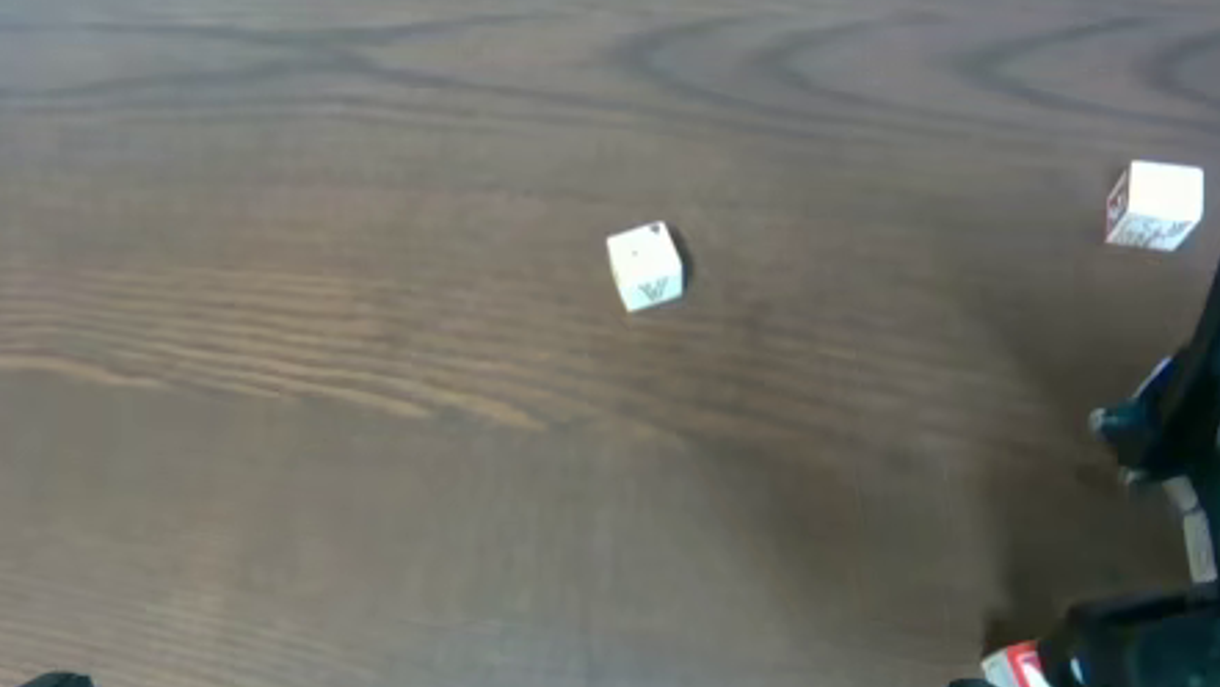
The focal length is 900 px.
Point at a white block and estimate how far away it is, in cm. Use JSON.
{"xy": [1157, 191], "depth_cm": 41.8}
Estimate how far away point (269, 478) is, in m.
0.470
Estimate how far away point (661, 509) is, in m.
0.427
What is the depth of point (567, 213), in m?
0.507
